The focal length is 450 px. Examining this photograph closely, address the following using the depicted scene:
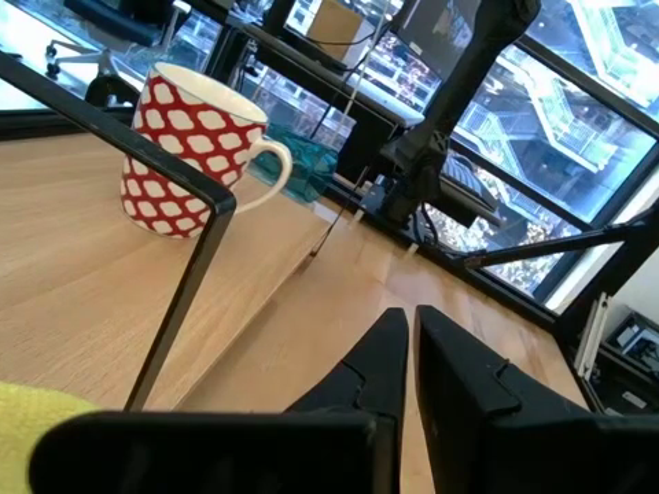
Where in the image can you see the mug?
(187, 155)

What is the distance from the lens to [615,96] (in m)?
2.058

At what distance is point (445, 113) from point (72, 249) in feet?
1.837

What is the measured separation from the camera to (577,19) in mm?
1985

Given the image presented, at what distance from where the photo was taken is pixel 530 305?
759 mm

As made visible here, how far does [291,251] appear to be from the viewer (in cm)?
41.0

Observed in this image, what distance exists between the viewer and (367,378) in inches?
2.64

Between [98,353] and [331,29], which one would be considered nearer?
[98,353]

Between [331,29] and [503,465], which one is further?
[331,29]

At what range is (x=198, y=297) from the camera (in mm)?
294

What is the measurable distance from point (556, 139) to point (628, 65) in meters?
0.457

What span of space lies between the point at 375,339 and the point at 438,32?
1.125 metres

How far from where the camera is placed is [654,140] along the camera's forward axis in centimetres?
208.9

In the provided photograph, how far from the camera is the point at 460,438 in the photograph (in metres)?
0.065

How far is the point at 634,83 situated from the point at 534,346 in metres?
2.037

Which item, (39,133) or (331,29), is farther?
(331,29)

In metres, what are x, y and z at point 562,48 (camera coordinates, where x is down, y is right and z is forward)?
(-0.953, 1.117, 2.033)

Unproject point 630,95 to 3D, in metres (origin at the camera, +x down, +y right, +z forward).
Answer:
(-0.749, 1.485, 2.053)
